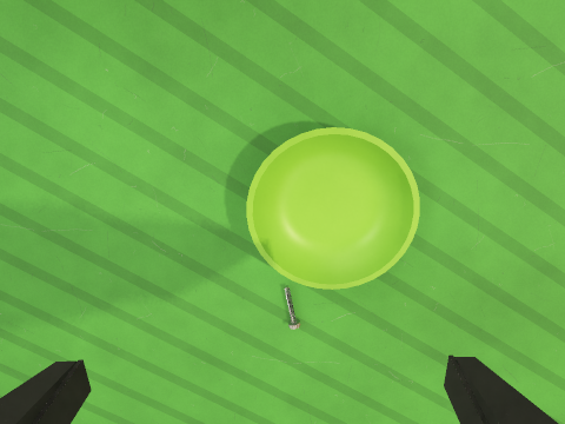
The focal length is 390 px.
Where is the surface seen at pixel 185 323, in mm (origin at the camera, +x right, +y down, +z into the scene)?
(-58, 68, 238)

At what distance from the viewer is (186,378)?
0.254 m

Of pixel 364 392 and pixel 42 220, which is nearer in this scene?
pixel 42 220

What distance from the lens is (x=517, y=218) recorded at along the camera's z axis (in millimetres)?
200

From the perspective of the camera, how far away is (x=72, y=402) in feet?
0.351

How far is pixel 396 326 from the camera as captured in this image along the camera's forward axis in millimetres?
229

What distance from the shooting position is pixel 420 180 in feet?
0.644

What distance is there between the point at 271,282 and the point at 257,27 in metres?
0.133

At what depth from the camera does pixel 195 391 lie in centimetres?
25.7

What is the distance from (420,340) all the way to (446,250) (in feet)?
0.205

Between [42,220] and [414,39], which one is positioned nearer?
[414,39]

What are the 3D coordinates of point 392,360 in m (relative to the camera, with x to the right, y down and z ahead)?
(0.070, 0.094, 0.239)

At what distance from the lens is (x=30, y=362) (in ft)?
0.841

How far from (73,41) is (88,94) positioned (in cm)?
2.4

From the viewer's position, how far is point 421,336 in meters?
0.231

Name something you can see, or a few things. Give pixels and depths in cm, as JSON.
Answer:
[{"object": "bolt", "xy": [293, 320], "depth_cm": 22.7}, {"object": "bowl", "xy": [333, 207], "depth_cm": 20.0}]

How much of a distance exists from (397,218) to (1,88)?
204 mm
